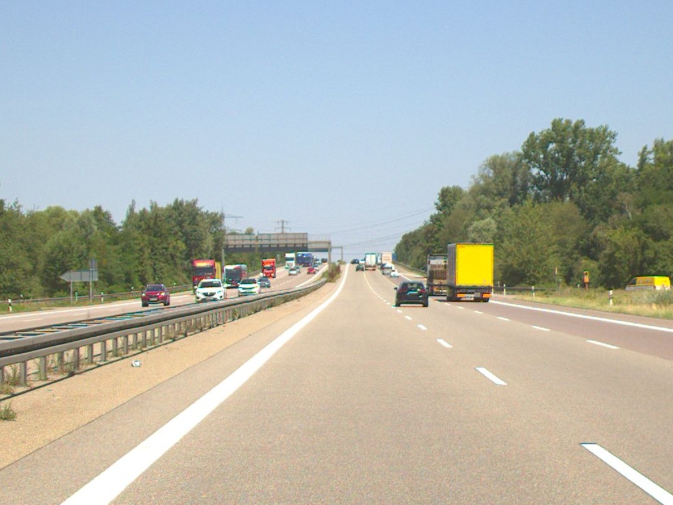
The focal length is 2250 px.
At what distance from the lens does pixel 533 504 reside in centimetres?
1537

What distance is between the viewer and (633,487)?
55.5ft

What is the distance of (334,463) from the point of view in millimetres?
18661

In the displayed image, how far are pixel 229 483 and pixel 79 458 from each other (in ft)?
8.00

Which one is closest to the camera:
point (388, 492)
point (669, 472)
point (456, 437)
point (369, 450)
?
point (388, 492)

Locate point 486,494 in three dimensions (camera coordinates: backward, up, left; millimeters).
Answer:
(-16180, -1728, -1077)

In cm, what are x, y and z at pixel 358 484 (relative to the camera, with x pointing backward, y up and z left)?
(-1688, -173, -16)

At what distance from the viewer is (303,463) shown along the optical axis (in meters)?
18.6

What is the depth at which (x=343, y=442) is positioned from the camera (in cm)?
2101

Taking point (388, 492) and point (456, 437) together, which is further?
point (456, 437)

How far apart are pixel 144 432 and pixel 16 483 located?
546 cm

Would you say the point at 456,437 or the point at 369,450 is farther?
the point at 456,437

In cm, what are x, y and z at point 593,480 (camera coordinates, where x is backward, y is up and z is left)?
(-1732, -175, -198)

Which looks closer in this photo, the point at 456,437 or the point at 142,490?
the point at 142,490

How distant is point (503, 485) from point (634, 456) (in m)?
3.34

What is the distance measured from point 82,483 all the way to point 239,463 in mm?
2072

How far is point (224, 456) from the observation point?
19.4 metres

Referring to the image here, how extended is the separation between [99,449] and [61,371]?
13336mm

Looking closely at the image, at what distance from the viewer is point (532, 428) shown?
2336 centimetres

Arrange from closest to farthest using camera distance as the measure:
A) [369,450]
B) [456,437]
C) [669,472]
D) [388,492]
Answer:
1. [388,492]
2. [669,472]
3. [369,450]
4. [456,437]

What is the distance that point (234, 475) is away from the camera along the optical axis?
17.5 m

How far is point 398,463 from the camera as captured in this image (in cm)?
1876

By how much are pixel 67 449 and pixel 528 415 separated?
7.14 metres
